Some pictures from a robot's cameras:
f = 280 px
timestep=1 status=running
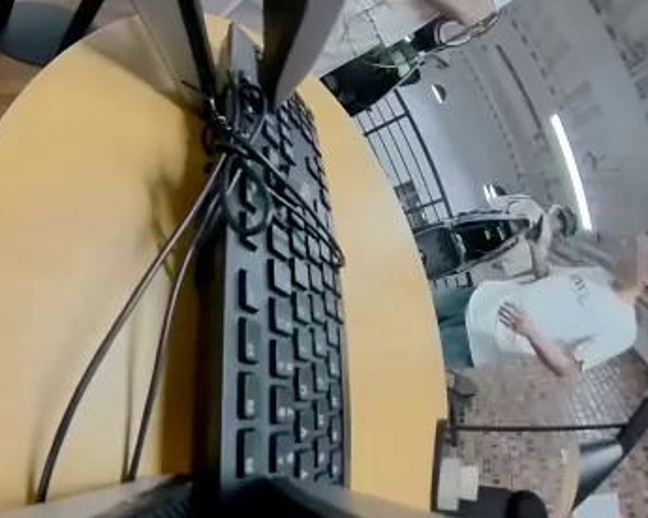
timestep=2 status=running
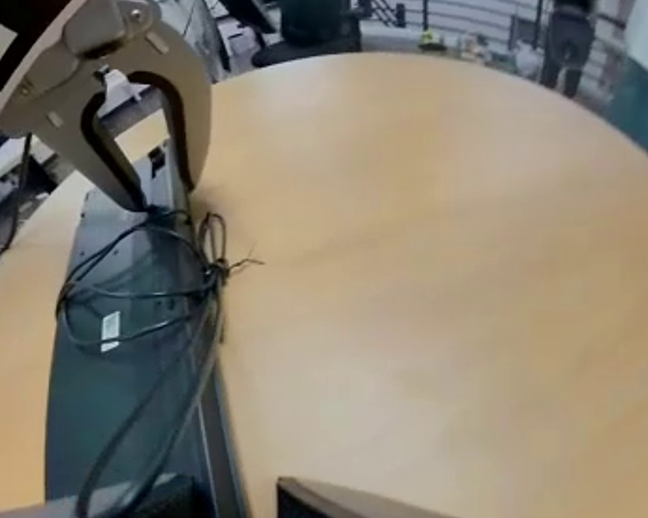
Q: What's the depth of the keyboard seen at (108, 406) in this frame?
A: about 0.097 m
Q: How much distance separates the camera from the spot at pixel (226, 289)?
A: about 0.178 m
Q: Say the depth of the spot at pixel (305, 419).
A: about 0.125 m
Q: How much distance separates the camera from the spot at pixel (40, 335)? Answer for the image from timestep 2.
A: about 0.152 m
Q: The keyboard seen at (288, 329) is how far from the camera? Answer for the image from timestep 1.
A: about 0.122 m
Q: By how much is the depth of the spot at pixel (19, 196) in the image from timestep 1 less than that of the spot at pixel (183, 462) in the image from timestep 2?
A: 0.026 m
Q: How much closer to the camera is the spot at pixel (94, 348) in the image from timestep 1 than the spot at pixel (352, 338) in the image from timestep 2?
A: 0.089 m
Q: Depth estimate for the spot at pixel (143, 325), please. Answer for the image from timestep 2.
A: about 0.122 m
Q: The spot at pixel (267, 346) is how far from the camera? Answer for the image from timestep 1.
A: about 0.113 m
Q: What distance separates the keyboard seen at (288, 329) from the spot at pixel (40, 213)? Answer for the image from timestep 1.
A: about 0.107 m
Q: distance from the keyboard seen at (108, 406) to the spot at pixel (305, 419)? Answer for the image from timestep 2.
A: about 0.101 m
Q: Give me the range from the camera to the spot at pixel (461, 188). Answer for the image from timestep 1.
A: about 4.654 m
